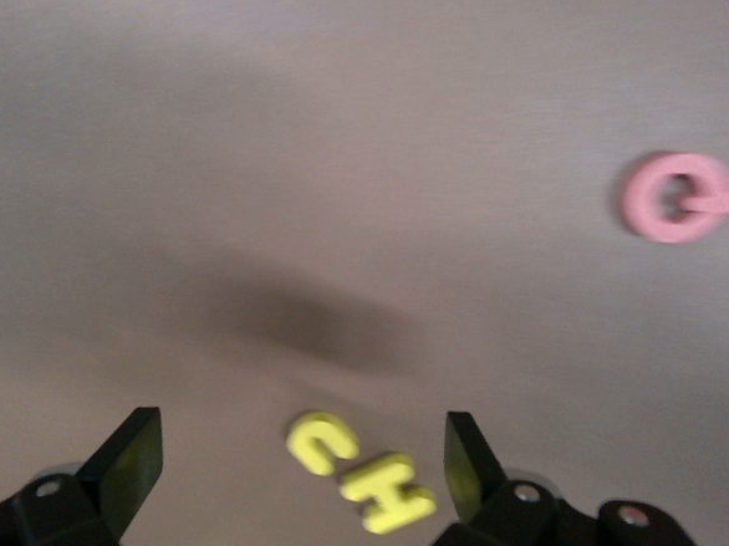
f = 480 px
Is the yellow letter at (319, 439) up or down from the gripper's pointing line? down
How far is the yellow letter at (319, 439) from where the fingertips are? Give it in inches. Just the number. 2.2
